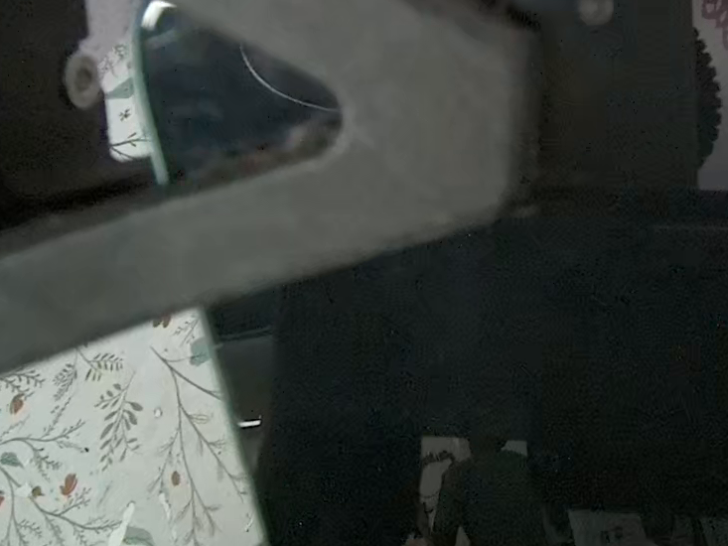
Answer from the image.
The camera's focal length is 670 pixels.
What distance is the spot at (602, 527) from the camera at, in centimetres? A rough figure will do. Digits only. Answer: 8
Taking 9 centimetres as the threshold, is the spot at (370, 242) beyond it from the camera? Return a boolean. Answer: false
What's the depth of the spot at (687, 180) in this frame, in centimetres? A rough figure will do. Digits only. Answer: 6
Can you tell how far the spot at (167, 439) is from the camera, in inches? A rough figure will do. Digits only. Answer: 18
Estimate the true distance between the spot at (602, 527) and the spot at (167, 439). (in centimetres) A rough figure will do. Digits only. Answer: 41
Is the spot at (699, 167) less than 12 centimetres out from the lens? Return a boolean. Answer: true
